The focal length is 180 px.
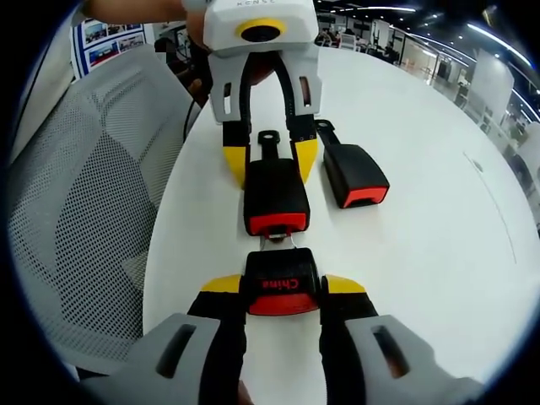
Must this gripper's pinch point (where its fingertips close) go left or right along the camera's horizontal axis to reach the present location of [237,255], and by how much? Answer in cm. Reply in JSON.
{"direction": "left", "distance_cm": 3.6}

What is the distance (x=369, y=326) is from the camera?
0.05 m

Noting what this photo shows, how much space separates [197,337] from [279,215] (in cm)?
9.8

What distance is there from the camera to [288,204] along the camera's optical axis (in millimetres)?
135

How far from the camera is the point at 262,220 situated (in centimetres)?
13.4

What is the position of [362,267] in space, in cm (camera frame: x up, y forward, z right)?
(-5.6, 13.4, 7.5)

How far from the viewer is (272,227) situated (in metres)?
0.14

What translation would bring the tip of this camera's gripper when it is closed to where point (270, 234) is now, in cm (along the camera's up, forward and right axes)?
(3.7, 1.6, -0.8)

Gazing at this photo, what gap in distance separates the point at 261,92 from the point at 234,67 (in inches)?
11.34

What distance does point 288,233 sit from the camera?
0.14 m

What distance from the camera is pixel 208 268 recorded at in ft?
0.45

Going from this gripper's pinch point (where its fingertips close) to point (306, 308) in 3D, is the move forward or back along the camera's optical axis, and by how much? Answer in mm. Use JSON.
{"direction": "back", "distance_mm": 25}

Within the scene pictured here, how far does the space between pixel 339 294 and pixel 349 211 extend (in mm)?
103

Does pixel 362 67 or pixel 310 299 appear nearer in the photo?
pixel 310 299

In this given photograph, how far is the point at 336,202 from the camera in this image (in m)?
0.17

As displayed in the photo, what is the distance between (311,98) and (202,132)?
0.670 feet

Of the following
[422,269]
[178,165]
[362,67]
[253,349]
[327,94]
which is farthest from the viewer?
[362,67]

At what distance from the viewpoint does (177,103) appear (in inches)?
10.37

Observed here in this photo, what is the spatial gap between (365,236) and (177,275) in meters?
0.17

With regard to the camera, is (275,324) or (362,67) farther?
(362,67)

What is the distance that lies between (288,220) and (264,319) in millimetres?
79

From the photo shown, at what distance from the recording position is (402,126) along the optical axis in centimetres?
27.5

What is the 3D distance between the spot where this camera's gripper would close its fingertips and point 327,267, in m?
0.04

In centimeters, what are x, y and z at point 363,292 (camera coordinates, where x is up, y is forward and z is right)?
(-4.9, 8.1, 4.8)

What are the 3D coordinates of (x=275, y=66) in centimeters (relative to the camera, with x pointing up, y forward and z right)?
(11.4, 11.8, 0.0)

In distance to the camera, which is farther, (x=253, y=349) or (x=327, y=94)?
(x=327, y=94)

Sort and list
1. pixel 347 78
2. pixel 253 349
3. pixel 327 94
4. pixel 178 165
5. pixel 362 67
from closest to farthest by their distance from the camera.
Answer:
pixel 253 349
pixel 178 165
pixel 327 94
pixel 347 78
pixel 362 67
